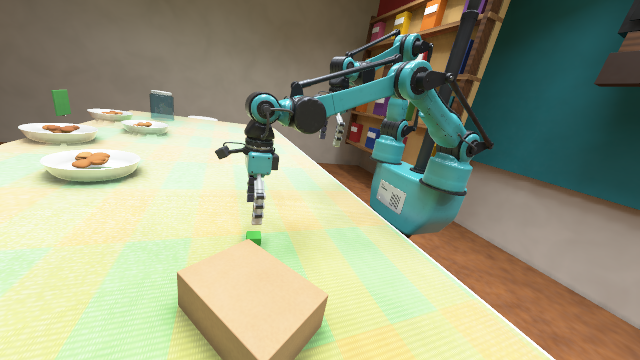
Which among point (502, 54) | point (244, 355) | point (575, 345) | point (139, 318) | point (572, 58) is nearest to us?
point (244, 355)

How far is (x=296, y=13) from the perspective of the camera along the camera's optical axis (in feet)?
11.99

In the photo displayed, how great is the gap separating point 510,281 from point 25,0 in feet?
19.51

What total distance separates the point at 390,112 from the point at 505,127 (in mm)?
2218

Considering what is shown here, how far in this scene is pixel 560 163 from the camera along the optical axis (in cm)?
205.7

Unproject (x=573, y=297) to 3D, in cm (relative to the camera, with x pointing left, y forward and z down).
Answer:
(-217.9, 192.7, 101.0)

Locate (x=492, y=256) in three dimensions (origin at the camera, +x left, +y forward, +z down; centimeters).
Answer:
(-180.4, 234.4, 80.0)

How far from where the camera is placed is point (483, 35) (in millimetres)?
2095

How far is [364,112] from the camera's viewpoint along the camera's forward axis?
12.991 feet

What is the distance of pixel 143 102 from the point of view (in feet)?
10.94

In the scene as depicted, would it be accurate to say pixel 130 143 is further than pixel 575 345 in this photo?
No

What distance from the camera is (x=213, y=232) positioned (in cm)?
62.6

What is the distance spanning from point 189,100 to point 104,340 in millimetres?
3938

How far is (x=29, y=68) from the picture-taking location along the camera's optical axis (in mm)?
2800

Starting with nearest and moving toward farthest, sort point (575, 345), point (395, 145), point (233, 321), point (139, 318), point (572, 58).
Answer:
point (233, 321) < point (139, 318) < point (395, 145) < point (575, 345) < point (572, 58)

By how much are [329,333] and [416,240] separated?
7.384 ft

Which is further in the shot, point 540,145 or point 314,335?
point 540,145

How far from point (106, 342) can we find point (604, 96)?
317.5cm

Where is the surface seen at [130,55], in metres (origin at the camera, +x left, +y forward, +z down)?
(2.620, 3.099, -1.721)

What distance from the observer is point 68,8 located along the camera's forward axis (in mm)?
2743

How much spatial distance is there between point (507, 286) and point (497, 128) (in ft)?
5.47

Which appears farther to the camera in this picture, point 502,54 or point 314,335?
point 502,54

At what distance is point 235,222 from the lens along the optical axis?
27.24 inches
